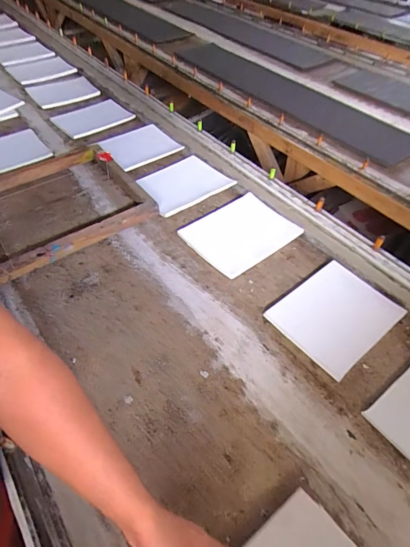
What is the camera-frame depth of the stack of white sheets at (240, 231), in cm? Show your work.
Opposite edges: (177, 233), (303, 231)
True size across the view ≈ 35.6 cm
Size in pixels = √((303 − 177)² + (233 − 231)²) = 126 px
Focal length ≈ 330 px
Distance from the camera = focal length × true size / size in pixels = 330 × 35.6 / 126 = 93.2 cm
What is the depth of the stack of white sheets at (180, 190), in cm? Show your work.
Opposite edges: (160, 214), (234, 180)
True size across the view ≈ 26.4 cm
Size in pixels = √((234 − 160)² + (214 − 180)²) = 81 px
Distance from the camera = focal length × true size / size in pixels = 330 × 26.4 / 81 = 107.6 cm
